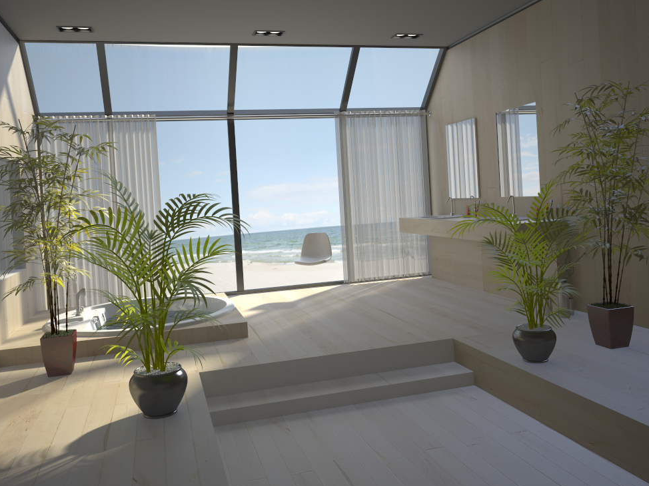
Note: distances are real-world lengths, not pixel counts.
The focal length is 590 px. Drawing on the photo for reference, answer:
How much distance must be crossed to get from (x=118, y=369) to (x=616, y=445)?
9.94 feet

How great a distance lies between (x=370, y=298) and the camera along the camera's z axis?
6.20 meters

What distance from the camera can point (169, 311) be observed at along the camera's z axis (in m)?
6.02

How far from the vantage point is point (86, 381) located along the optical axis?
383 cm

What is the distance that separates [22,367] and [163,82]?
13.4 m

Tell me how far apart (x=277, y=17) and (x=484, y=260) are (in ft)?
10.5

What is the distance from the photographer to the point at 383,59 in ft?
56.0

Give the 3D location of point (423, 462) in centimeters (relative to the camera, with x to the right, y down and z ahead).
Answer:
(50, 110, 304)

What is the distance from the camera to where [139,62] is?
16019 millimetres

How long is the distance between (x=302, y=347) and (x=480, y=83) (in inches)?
140

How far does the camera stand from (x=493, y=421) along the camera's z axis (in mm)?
3499

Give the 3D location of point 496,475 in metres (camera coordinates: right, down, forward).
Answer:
(0.81, 1.09, 2.86)

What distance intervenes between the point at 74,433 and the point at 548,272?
3.94 metres

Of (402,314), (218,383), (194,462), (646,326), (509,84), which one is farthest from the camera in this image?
(509,84)

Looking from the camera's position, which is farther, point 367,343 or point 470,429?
point 367,343

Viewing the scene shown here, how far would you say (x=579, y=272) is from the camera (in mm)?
4999

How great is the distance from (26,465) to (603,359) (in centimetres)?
320

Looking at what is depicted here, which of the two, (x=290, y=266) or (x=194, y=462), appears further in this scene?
(x=290, y=266)

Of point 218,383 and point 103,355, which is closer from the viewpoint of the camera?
point 218,383

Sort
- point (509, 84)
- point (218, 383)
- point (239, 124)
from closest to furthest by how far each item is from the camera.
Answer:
point (218, 383)
point (509, 84)
point (239, 124)

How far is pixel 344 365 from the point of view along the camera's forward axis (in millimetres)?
4159

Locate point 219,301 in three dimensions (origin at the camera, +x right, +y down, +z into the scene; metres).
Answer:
(-1.01, 0.57, 5.74)

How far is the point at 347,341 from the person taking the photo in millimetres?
4460
